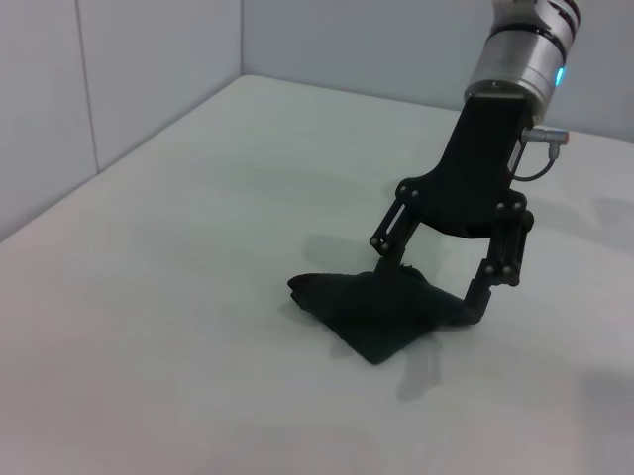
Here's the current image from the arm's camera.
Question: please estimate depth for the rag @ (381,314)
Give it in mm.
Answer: ~488 mm

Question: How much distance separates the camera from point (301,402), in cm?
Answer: ~42.0 cm

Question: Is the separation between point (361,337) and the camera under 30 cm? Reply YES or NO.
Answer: NO

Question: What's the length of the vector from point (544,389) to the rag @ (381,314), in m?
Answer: ~0.132 m

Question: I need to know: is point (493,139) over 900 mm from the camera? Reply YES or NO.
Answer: NO

